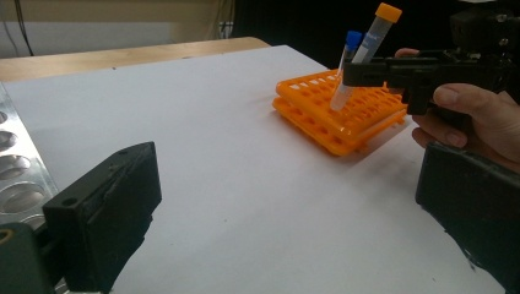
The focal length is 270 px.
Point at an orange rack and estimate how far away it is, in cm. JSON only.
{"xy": [342, 115], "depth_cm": 32.3}
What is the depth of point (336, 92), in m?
0.309
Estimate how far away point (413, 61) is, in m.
0.255
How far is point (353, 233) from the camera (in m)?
0.253
